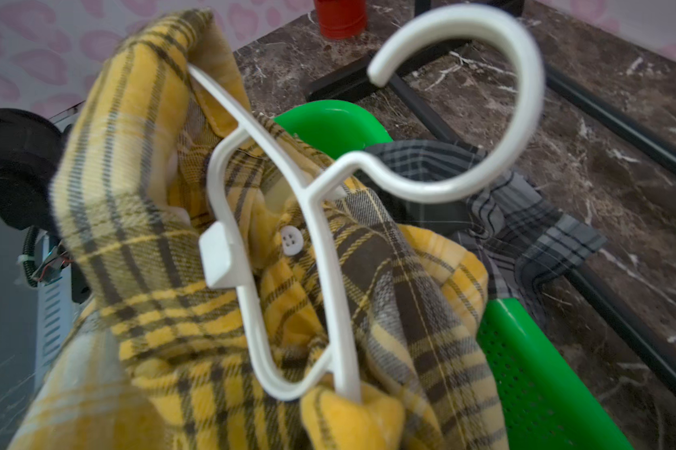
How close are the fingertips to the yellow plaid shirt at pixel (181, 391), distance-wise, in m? 0.055 metres.
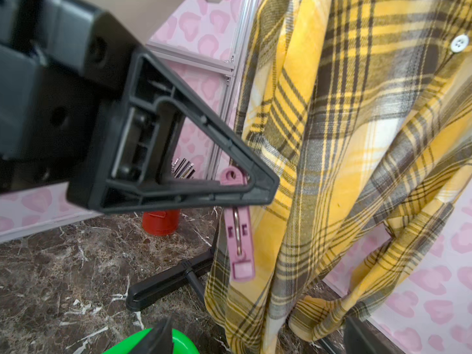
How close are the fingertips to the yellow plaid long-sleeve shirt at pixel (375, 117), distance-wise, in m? 0.192 metres.
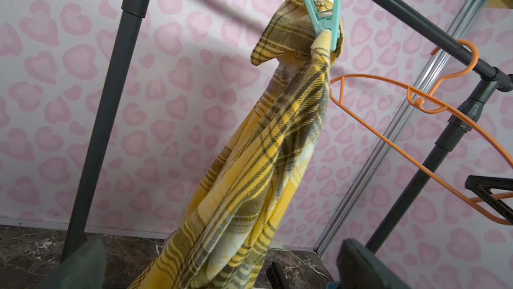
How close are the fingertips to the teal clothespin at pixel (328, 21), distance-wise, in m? 0.194 metres.
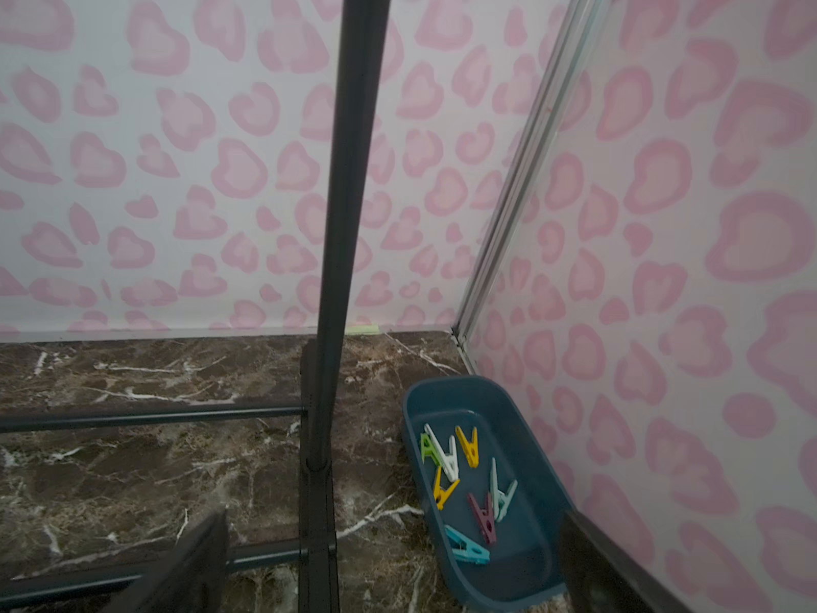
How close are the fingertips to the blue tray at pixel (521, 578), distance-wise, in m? 0.388 metres.
